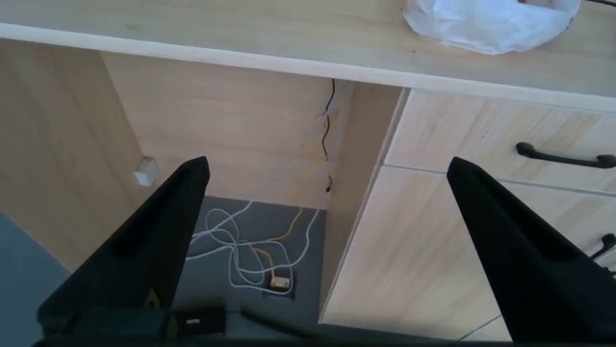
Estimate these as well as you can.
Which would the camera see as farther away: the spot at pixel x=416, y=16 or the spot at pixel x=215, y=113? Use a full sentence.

Comparing the spot at pixel x=215, y=113 and the spot at pixel x=416, y=16, the more distant object is the spot at pixel x=215, y=113.

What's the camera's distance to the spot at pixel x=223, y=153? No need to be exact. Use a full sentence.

In this image, the depth of the spot at pixel x=223, y=153 is roughly 1.18 m.

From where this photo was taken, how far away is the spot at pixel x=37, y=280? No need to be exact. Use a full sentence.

Looking through the camera, the spot at pixel x=37, y=280 is about 1.10 m away.

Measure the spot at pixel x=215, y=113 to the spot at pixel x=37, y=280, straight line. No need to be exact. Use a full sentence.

The distance from the spot at pixel x=215, y=113 to the spot at pixel x=37, y=280 is 0.83 m.

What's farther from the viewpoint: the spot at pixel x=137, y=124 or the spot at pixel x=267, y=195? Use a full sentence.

Depth comparison of the spot at pixel x=137, y=124 and the spot at pixel x=267, y=195: the farther is the spot at pixel x=267, y=195.

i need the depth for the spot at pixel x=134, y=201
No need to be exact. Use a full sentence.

The camera sees the spot at pixel x=134, y=201 at a depth of 1.20 m.

